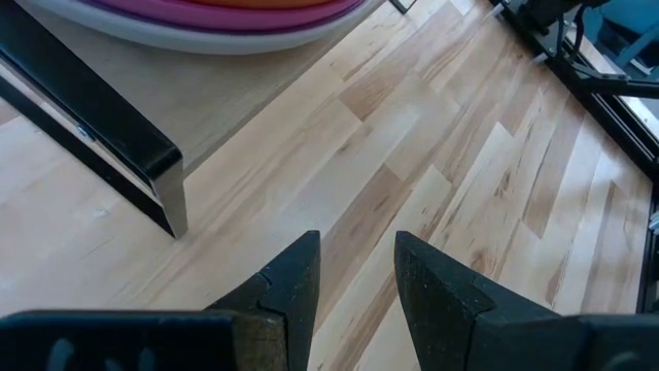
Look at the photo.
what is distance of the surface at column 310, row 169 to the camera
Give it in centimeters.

31.3

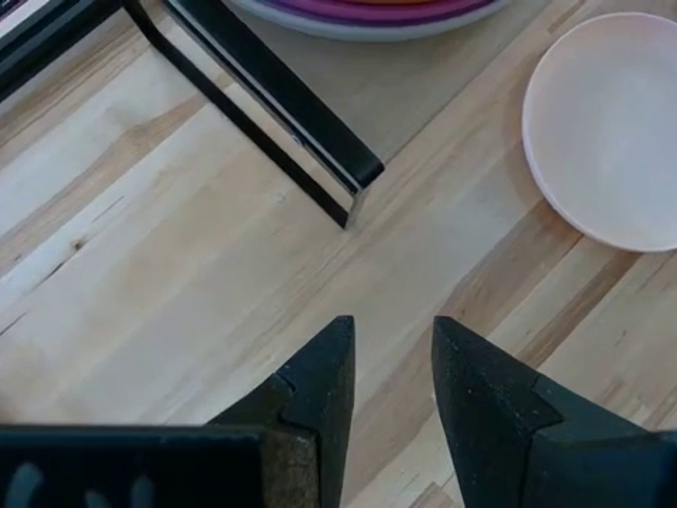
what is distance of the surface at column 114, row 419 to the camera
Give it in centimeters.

31.3

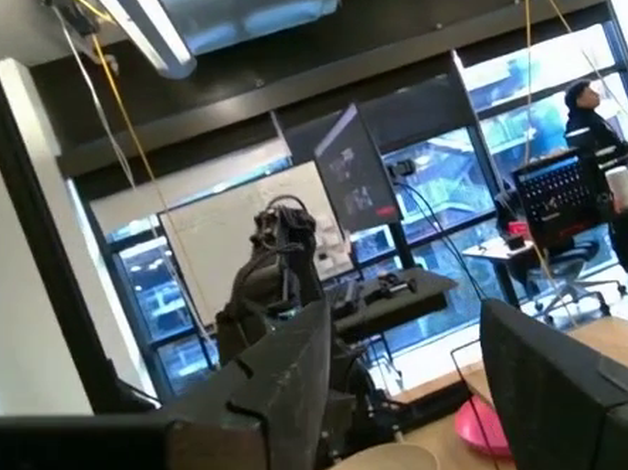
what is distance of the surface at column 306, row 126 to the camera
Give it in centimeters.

357.7

